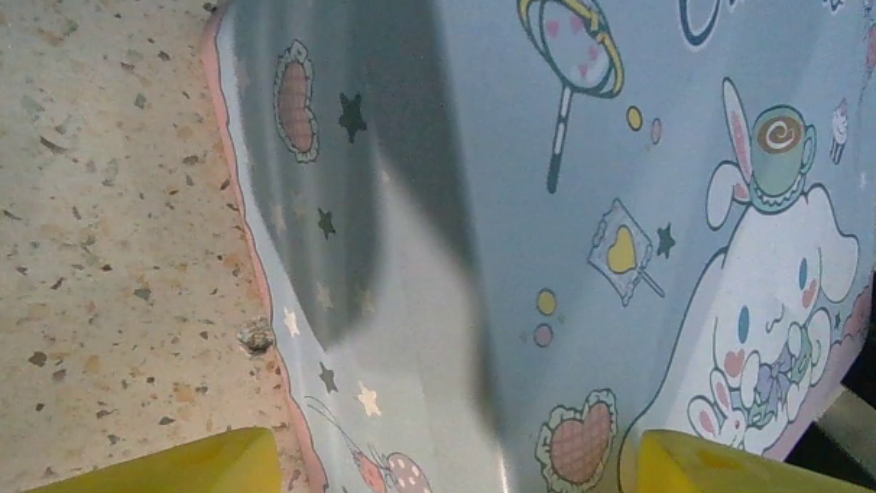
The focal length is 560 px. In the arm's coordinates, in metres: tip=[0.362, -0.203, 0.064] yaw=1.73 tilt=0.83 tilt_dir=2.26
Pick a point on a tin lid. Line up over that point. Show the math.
Tin lid: pixel (591, 195)
Where the gripper would land: (454, 458)
Offset right in the picture: about 0.005 m
Offset up in the picture: about 0.044 m
Picture right, in the arm's axes = (cos(yaw), sin(yaw)) = (cos(1.73), sin(1.73)) = (-0.159, 0.987)
Picture up, in the arm's axes = (-sin(yaw), cos(yaw)) = (-0.987, -0.159)
Move = offset right * picture right + offset up * picture up = 0.005 * (-0.159, 0.987) + 0.044 * (-0.987, -0.159) = (-0.044, -0.002) m
Target = tip + move = (0.362, -0.203) + (-0.044, -0.002) = (0.318, -0.205) m
Distance to move = sqrt((-0.044)^2 + (-0.002)^2) = 0.044 m
Already lined up (within 0.02 m)? 0.044 >= 0.02, so no
